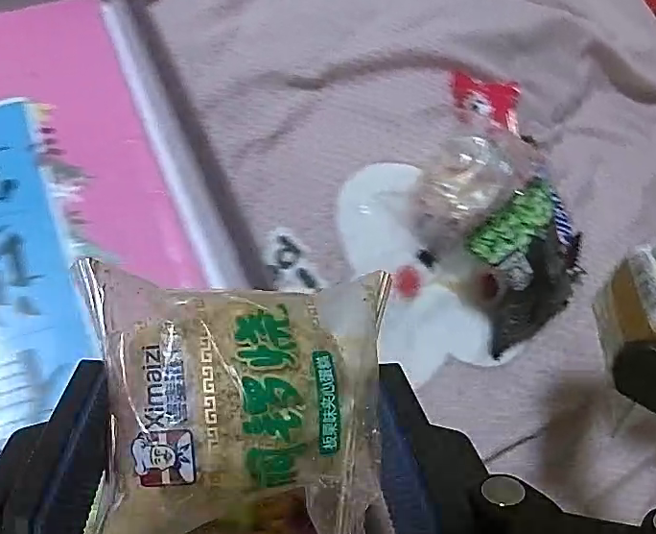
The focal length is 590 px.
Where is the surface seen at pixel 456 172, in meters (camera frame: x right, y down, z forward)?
(0.054, -0.039, 0.242)

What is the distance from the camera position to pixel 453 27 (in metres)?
0.315

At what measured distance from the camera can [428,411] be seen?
0.230 m

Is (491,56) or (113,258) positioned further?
(491,56)

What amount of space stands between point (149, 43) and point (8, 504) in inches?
8.46

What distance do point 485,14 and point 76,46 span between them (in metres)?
0.238

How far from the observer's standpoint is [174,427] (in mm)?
101

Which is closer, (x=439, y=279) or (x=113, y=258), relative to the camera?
(x=113, y=258)

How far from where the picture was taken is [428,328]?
245 millimetres

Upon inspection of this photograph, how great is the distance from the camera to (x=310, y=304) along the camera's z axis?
11.9 cm

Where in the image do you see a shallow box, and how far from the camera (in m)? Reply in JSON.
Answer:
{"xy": [89, 94], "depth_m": 0.234}

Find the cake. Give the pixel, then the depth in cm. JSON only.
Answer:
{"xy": [652, 295], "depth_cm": 14.0}

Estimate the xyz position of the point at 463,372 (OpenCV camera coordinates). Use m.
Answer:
(0.058, 0.044, 0.243)

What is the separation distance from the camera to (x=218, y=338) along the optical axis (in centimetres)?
10.8

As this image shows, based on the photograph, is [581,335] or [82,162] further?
[581,335]

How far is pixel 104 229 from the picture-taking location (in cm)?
21.2

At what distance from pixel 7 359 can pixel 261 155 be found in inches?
5.32

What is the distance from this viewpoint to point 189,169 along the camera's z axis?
8.90 inches
